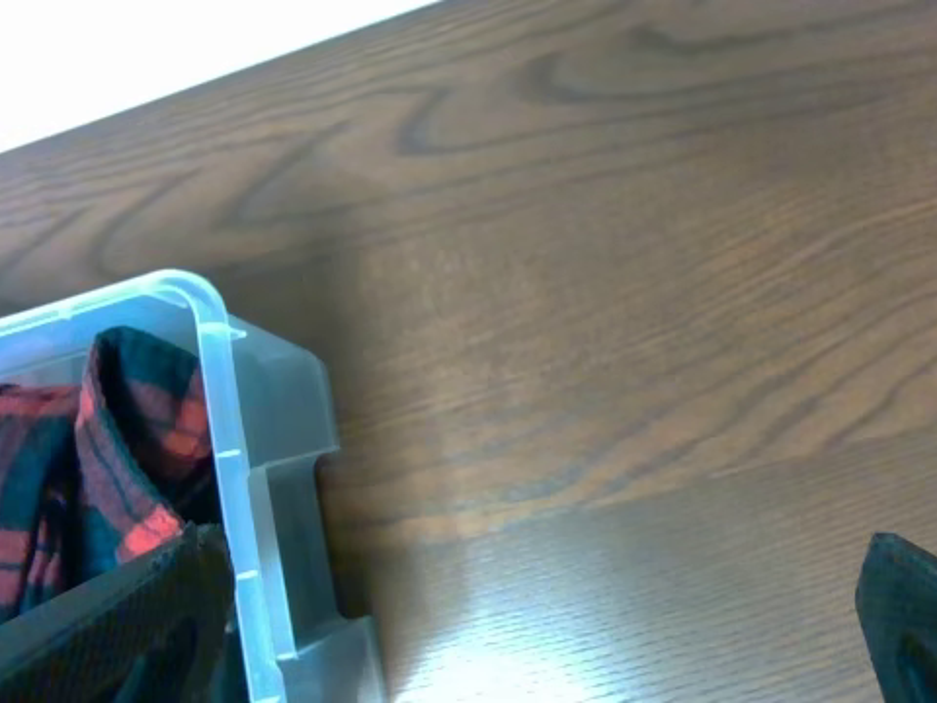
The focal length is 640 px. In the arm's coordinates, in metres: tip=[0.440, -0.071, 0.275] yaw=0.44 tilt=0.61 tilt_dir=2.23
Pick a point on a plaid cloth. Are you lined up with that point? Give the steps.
Plaid cloth: at (71, 465)
Spot straight below the gripper: (618, 485)
Offset right in the image ≈ -0.221 m
Offset up in the image ≈ 0.012 m
Image right, in the arm's axes = (cos(yaw), sin(yaw)) = (cos(0.44), sin(0.44)) = (0.905, 0.426)
Image up, in the arm's axes = (-sin(yaw), cos(yaw)) = (-0.426, 0.905)
Move = offset right × image right + offset up × image up = -0.221 × (0.905, 0.426) + 0.012 × (-0.426, 0.905) = (-0.205, -0.083) m
New position = tip + move = (0.440, -0.071) + (-0.205, -0.083) = (0.235, -0.154) m
Length of the move = √((-0.205)² + (-0.083)²) = 0.221 m
Lined up (within 0.02 m)? 0.221 ≥ 0.02, so no
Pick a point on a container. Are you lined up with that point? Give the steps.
Container: at (309, 651)
Spot straight below the gripper: (618, 485)
Offset right in the image ≈ -0.139 m
Offset up in the image ≈ -0.072 m
Image right, in the arm's axes = (cos(yaw), sin(yaw)) = (cos(0.44), sin(0.44)) = (0.905, 0.426)
Image up, in the arm's axes = (-sin(yaw), cos(yaw)) = (-0.426, 0.905)
Move = offset right × image right + offset up × image up = -0.139 × (0.905, 0.426) + (-0.072) × (-0.426, 0.905) = (-0.095, -0.124) m
New position = tip + move = (0.440, -0.071) + (-0.095, -0.124) = (0.345, -0.195) m
Length of the move = √((-0.095)² + (-0.124)²) = 0.156 m
Lined up (within 0.02 m)? 0.156 ≥ 0.02, so no
